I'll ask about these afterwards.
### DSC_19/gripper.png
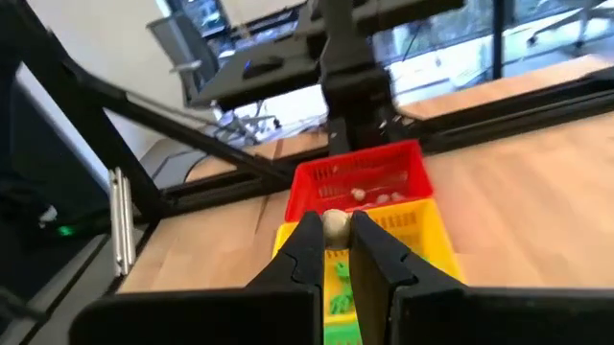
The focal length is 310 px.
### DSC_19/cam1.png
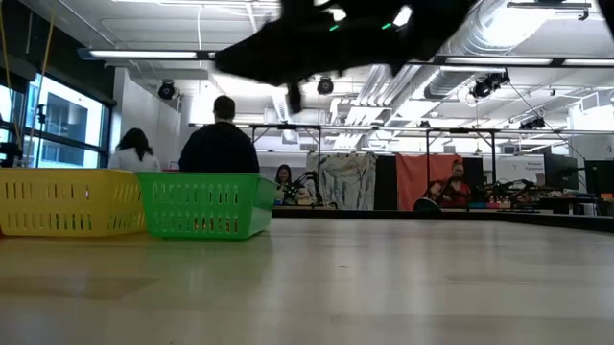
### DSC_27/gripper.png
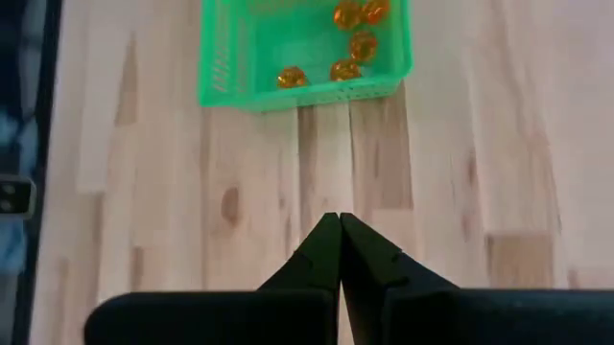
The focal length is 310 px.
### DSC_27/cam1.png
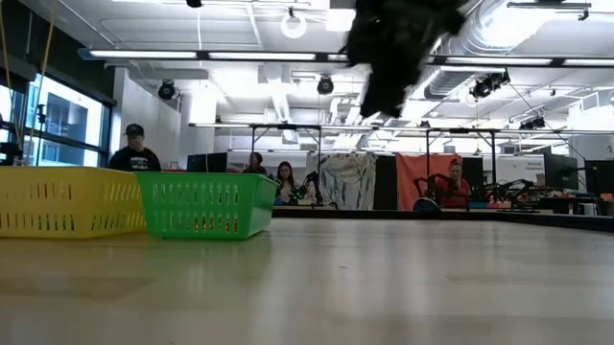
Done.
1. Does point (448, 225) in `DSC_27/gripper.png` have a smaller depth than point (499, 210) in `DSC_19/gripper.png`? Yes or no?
Yes.
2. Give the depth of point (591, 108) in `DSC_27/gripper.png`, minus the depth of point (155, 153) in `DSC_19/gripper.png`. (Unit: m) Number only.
-3.069
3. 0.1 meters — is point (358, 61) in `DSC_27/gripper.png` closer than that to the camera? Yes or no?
No.
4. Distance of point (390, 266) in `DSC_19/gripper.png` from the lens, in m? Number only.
0.067
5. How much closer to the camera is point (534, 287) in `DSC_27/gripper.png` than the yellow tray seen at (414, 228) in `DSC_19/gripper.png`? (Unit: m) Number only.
0.107
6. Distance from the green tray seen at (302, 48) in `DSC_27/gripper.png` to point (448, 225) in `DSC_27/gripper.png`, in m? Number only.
0.184
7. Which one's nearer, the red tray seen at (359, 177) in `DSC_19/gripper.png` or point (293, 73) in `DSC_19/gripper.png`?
red tray seen at (359, 177) in `DSC_19/gripper.png`
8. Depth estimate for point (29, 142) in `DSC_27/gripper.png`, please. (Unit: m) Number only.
0.358
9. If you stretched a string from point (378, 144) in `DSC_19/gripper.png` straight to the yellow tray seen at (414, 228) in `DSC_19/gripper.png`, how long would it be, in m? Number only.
0.155
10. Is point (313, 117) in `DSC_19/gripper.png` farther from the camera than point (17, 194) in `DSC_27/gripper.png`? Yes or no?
Yes.
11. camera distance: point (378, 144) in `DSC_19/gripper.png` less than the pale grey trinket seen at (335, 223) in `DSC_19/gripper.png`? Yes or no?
No.
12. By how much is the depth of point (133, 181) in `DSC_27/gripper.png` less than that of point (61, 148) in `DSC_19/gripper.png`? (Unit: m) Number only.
1.730
